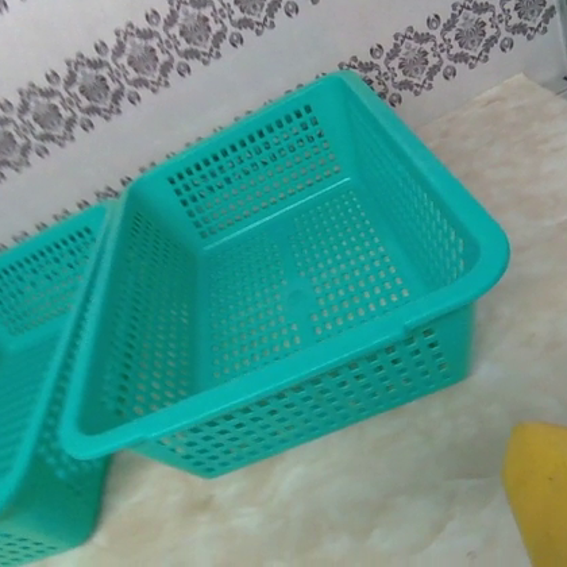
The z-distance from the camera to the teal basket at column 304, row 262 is 19.1 in.
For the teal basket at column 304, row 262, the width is 10.2 in.
